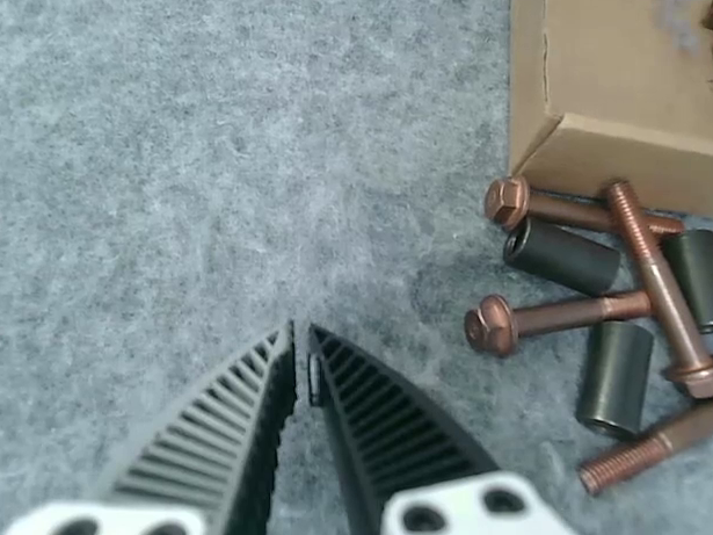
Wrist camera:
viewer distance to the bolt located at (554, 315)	16.2 centimeters
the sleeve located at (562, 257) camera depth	16.5 centimeters
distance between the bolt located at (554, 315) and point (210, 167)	12.3 centimeters
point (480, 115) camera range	19.4 centimeters
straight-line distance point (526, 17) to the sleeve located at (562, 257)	9.3 centimeters
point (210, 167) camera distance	18.0 centimeters
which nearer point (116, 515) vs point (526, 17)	point (116, 515)
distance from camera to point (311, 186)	18.1 centimeters
